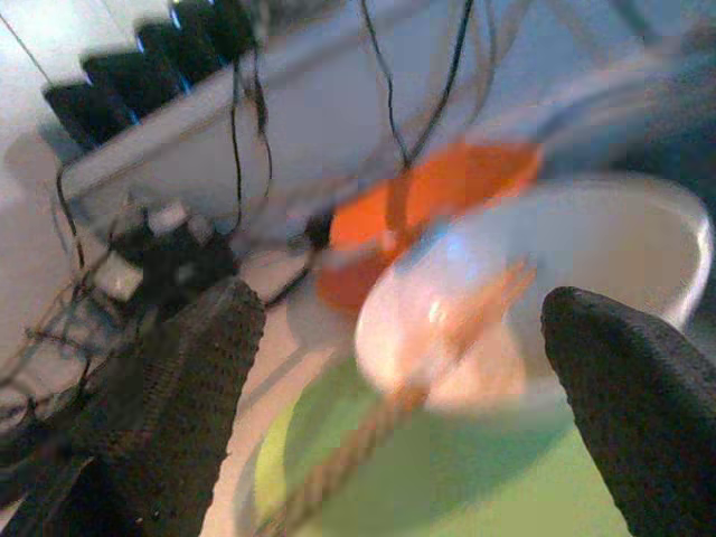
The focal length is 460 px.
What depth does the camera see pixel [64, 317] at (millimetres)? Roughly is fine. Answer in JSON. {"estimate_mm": 625}
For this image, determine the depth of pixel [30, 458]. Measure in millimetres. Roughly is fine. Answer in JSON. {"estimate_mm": 438}
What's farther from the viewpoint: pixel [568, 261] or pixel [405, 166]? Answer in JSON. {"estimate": "pixel [405, 166]"}
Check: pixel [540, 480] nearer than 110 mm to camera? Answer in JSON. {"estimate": false}
